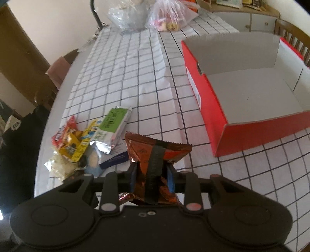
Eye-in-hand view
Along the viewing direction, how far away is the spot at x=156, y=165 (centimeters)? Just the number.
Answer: 12.5
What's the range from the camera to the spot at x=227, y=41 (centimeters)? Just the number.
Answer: 23.5
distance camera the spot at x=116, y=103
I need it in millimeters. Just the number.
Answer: 351
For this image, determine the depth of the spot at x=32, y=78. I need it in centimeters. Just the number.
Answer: 164.3
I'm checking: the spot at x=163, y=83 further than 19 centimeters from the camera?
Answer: Yep
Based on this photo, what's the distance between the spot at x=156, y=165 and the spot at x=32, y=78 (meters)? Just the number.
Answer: 2.638
